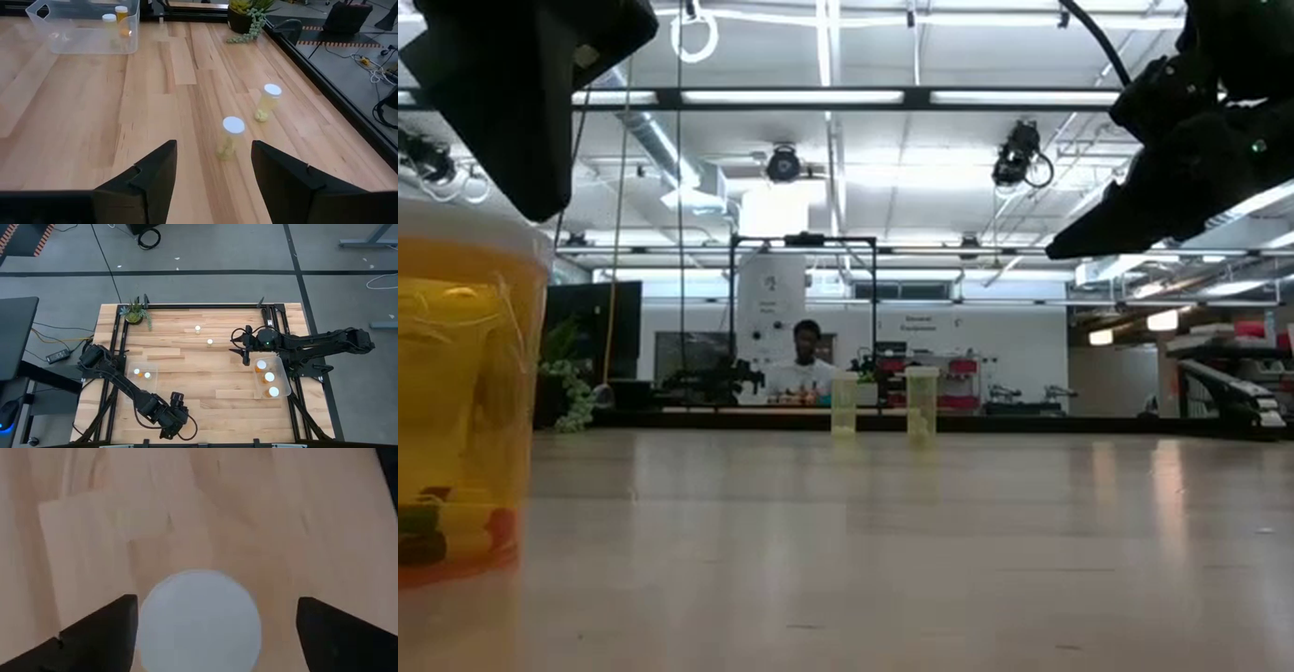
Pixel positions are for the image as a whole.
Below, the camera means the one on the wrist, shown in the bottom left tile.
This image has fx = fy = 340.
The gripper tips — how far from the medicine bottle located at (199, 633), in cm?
Approximately 1.5cm
